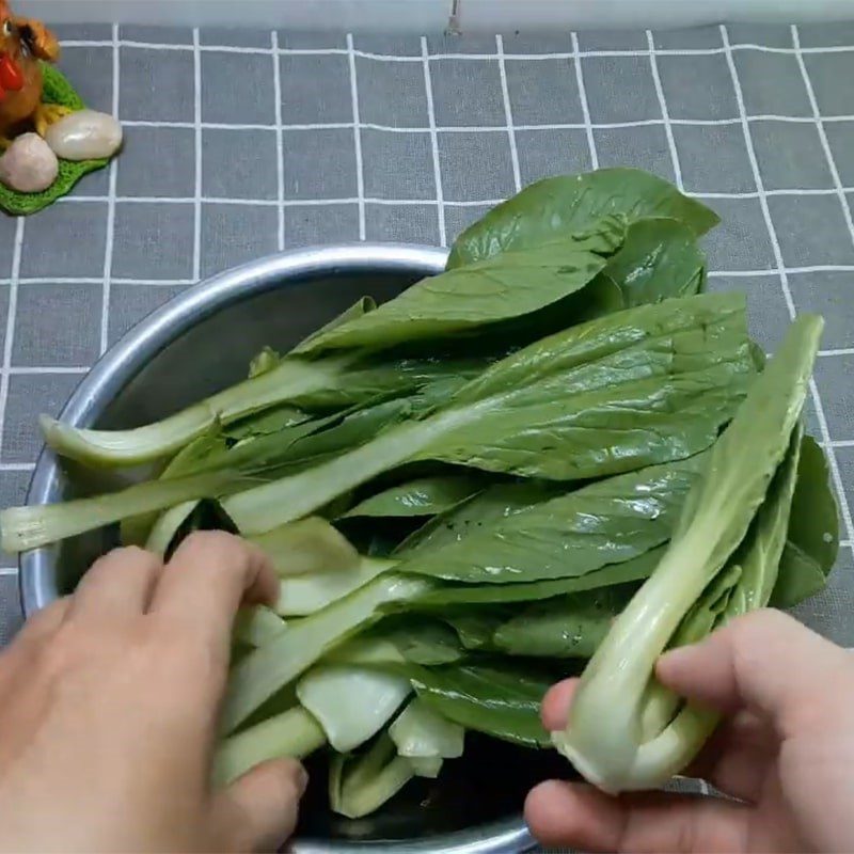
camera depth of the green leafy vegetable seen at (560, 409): 609 millimeters
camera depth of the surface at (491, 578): 580 millimeters
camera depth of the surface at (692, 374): 609 millimeters
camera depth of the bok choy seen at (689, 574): 539 millimeters
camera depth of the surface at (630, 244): 656 millimeters
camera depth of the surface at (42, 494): 636 millimeters
